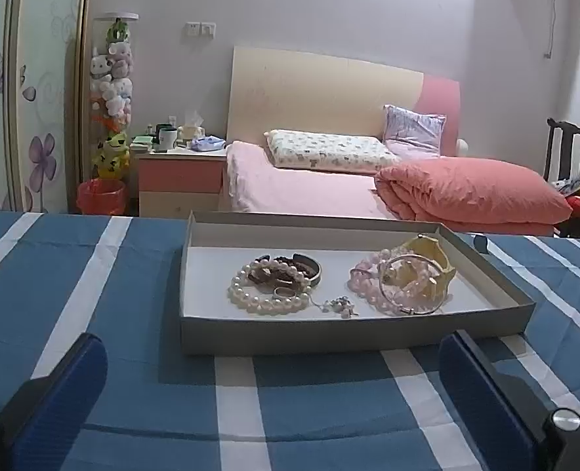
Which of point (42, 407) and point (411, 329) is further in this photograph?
point (411, 329)

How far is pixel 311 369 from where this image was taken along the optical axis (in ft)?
0.936

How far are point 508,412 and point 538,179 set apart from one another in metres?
1.684

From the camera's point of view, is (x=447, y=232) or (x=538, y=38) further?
(x=538, y=38)

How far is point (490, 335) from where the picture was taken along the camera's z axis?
0.337m

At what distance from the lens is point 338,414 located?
247mm

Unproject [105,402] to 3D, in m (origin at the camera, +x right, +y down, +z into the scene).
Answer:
(-0.118, 0.109, 0.224)

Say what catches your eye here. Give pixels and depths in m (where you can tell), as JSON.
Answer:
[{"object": "metal bangle", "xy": [382, 287]}, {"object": "dark bead bracelet", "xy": [296, 268]}, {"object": "striped cloth", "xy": [79, 296], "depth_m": 0.323}, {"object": "white pearl bracelet", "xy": [260, 299]}, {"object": "small silver charm", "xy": [342, 304], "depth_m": 0.363}]

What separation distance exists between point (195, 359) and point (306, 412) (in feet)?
0.293

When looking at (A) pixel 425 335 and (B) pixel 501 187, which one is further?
(B) pixel 501 187

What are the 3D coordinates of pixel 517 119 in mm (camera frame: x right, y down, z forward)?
(1739, -868, 2627)

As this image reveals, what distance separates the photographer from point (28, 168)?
1.441 m

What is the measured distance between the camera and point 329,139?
7.119 ft

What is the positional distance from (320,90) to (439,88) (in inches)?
31.80

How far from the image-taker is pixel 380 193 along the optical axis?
172.7 cm

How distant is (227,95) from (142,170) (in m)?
0.670

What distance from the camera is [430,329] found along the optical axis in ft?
1.029

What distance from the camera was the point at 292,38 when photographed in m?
2.144
